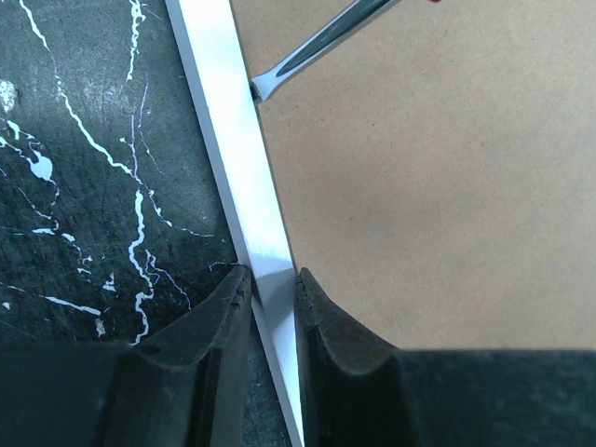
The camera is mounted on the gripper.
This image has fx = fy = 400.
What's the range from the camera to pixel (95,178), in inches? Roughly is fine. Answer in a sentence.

The distance between the lens and pixel (95,178) is 5 in.

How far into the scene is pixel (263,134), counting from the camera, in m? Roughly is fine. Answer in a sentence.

From where the picture was taken, pixel (263,134) is about 0.14 m away.

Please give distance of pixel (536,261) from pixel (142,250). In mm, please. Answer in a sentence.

The distance of pixel (536,261) from pixel (142,250) is about 213 mm.

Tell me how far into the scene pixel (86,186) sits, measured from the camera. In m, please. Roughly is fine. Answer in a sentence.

From where the picture was taken, pixel (86,186) is about 0.12 m away.

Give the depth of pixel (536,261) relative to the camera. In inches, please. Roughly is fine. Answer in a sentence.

The camera sees pixel (536,261) at a depth of 9 in.

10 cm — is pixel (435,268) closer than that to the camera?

no

